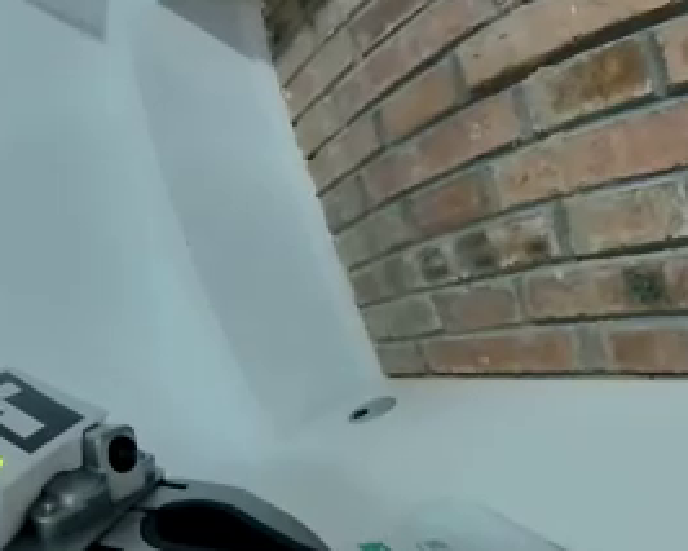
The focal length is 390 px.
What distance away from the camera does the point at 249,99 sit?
62.3cm

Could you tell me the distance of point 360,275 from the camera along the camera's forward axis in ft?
1.970

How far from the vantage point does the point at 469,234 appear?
16.53 inches

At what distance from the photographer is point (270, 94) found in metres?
0.637

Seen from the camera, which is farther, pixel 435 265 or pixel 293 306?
pixel 293 306

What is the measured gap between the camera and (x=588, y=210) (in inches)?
12.01

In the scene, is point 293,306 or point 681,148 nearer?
point 681,148

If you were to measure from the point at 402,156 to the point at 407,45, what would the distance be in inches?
4.90

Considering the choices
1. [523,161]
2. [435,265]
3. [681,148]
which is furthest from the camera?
[435,265]

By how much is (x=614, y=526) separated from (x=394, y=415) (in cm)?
31.5

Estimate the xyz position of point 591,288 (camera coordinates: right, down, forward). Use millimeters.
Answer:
(224, 3, 316)

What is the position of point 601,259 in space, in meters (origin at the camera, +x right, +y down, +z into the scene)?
(0.224, -0.024, 0.304)

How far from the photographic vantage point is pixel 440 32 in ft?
1.274

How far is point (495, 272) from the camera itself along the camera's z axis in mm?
403

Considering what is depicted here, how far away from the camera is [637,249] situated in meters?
0.274

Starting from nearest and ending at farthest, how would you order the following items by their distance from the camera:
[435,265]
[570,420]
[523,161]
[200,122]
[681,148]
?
[681,148]
[570,420]
[523,161]
[435,265]
[200,122]

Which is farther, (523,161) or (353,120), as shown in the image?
(353,120)

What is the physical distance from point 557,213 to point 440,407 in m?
0.249

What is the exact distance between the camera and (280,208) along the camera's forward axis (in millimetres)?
615

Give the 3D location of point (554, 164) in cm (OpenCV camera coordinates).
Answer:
(18.0, -10.9, 32.3)

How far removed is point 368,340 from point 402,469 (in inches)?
12.24

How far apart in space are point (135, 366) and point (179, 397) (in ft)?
0.235

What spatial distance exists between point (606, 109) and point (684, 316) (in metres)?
0.188
